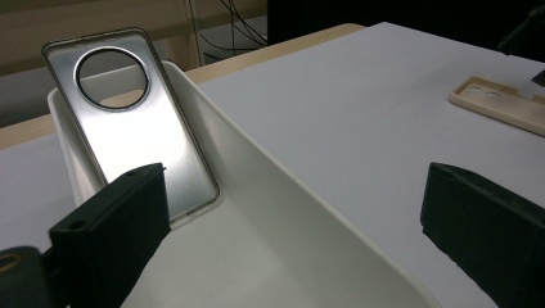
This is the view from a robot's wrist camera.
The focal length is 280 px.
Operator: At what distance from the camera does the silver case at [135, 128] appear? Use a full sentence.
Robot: In this image, the depth of the silver case at [135, 128] is roughly 23 cm.
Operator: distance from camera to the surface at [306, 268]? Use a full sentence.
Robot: The surface at [306, 268] is at a depth of 17 cm.
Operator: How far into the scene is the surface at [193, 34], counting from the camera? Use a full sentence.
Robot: Looking through the camera, the surface at [193, 34] is about 164 cm away.
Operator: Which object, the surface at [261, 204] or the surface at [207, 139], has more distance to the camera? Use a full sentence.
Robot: Between the surface at [207, 139] and the surface at [261, 204], the one that lies farther from the camera is the surface at [207, 139].
